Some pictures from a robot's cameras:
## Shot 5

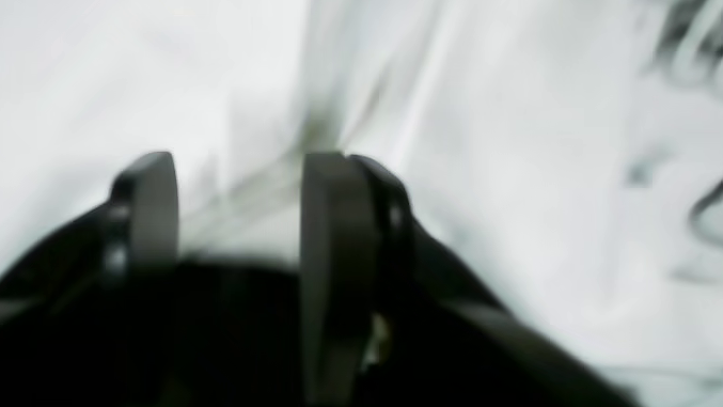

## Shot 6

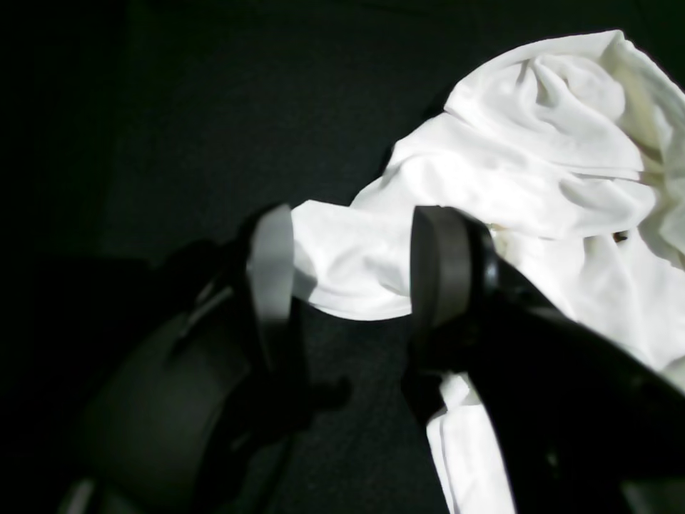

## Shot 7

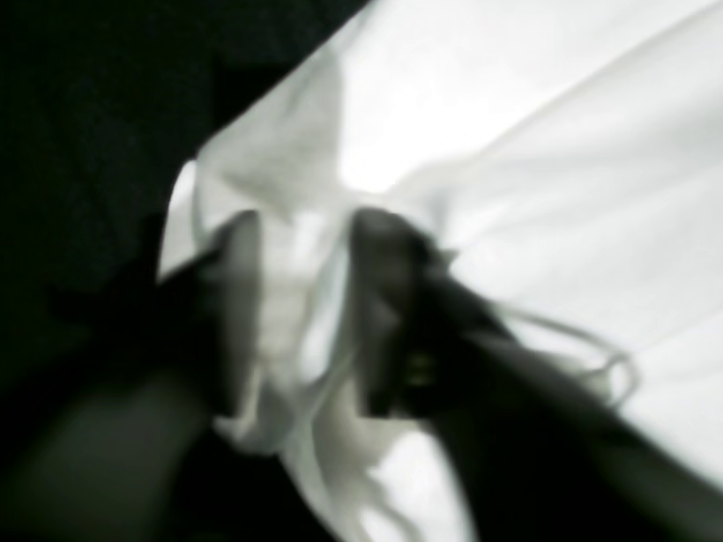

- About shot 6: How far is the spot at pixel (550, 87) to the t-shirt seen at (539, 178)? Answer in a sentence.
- Going straight from the spot at pixel (550, 87) to the t-shirt seen at (539, 178) covers 6 centimeters.
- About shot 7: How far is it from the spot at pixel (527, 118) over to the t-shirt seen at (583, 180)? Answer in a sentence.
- A straight line from the spot at pixel (527, 118) to the t-shirt seen at (583, 180) would be 2 centimeters long.
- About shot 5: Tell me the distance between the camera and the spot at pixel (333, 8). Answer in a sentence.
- The spot at pixel (333, 8) has a depth from the camera of 19 centimeters.
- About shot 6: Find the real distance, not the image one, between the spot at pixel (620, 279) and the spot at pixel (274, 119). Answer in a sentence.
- A string stretched from the spot at pixel (620, 279) to the spot at pixel (274, 119) would measure 23 centimeters.
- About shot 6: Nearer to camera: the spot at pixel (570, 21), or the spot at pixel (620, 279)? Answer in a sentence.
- Between the spot at pixel (570, 21) and the spot at pixel (620, 279), the one more in the foreground is the spot at pixel (620, 279).
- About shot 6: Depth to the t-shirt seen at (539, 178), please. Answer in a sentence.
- The range from the camera to the t-shirt seen at (539, 178) is 24 centimeters.
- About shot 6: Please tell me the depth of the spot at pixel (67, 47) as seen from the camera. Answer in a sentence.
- The spot at pixel (67, 47) lies at roughly 24 centimeters from the camera.
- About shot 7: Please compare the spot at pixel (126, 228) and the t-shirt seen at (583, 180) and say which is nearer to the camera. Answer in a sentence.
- Between the t-shirt seen at (583, 180) and the spot at pixel (126, 228), the nearer to the camera turns out to be the t-shirt seen at (583, 180).
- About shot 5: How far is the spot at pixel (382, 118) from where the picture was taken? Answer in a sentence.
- The spot at pixel (382, 118) has a depth from the camera of 19 centimeters.
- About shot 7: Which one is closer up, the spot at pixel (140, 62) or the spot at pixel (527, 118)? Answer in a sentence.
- From the camera's viewpoint, the closer of the spot at pixel (140, 62) and the spot at pixel (527, 118) is the spot at pixel (527, 118).
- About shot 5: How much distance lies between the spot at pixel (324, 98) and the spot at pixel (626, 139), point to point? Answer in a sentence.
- A straight line from the spot at pixel (324, 98) to the spot at pixel (626, 139) would be 9 centimeters long.
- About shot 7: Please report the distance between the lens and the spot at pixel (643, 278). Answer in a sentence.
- The spot at pixel (643, 278) lies at roughly 13 centimeters from the camera.
